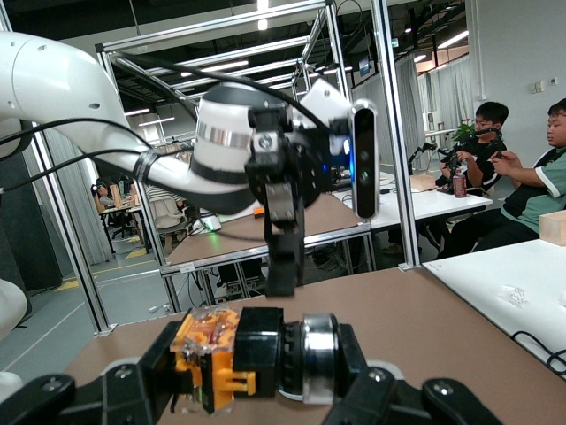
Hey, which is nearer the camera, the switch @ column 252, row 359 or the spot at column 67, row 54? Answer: Comparing the switch @ column 252, row 359 with the spot at column 67, row 54, the nearer to the camera is the switch @ column 252, row 359.
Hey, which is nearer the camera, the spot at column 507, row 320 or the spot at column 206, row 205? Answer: Comparing the spot at column 507, row 320 with the spot at column 206, row 205, the nearer to the camera is the spot at column 206, row 205.
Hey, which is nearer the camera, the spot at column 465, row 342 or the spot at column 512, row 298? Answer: Comparing the spot at column 465, row 342 with the spot at column 512, row 298, the nearer to the camera is the spot at column 465, row 342.
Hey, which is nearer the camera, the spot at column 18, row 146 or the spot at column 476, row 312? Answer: Comparing the spot at column 18, row 146 with the spot at column 476, row 312, the nearer to the camera is the spot at column 18, row 146.
